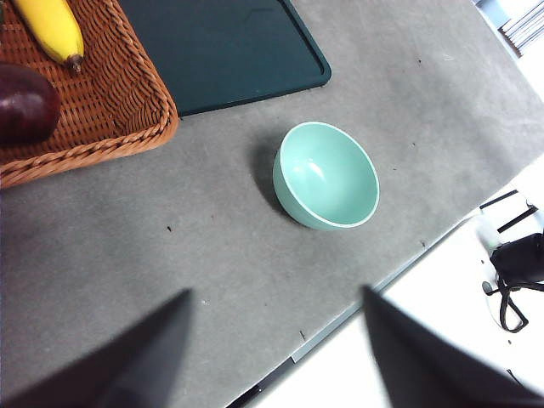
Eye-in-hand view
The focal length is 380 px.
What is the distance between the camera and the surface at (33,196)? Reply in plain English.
Measured from the camera, the surface at (33,196) is 30.4 cm away.

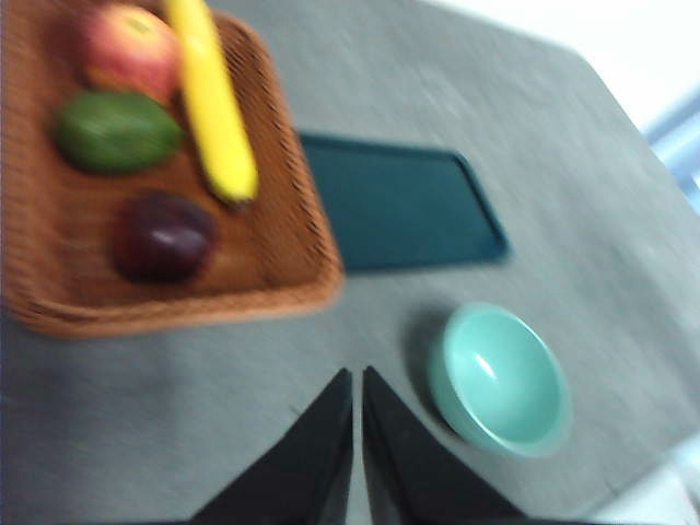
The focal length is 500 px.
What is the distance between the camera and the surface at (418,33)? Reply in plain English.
Measured from the camera, the surface at (418,33) is 75.7 cm away.

